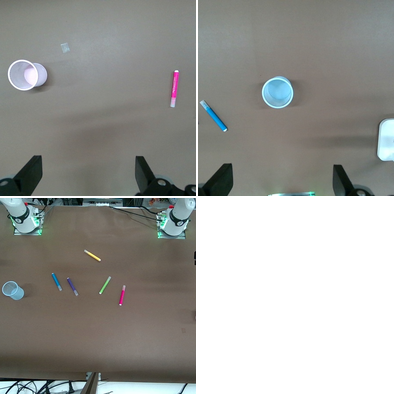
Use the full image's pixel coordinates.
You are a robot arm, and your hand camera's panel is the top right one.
(1) what in-plane offset gets the end effector aligned with the light blue cup located at (277, 91) in the wrist cam view
[cm] Leave out the unit. Positive means left and up.
Solution: +4.8, +6.0
(2) Along the approach direction, how far must the gripper still advance to reach the light blue cup located at (277, 91) (cm)? Leave out the unit.
Solution: 42.6
